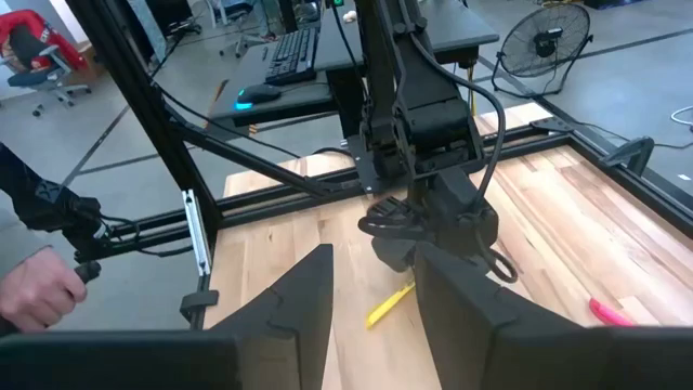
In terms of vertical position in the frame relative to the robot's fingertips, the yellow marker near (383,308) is further down.
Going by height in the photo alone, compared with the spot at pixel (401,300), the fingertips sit higher.
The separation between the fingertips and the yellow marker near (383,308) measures 412 mm.
